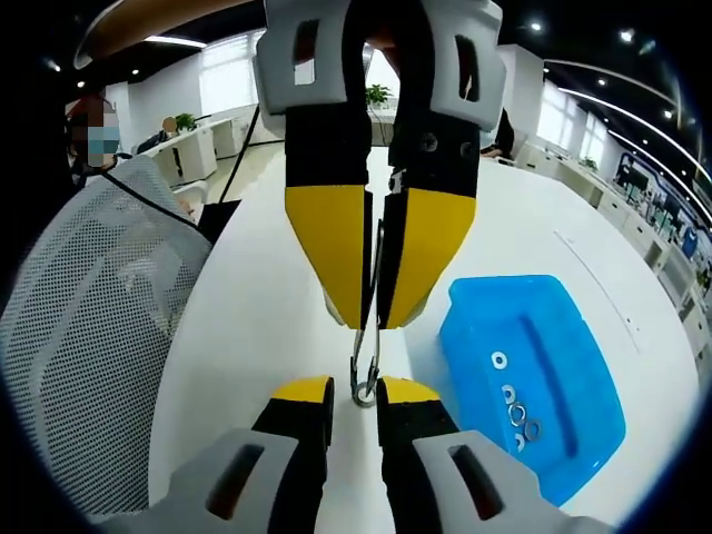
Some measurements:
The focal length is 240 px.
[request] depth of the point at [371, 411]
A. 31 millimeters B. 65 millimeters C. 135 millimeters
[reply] C
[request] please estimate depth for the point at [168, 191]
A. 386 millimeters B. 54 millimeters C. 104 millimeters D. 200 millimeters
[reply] D
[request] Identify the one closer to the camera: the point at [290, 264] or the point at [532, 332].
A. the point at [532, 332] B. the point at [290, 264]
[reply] A
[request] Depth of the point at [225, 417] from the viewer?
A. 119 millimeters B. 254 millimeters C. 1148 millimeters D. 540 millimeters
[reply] A
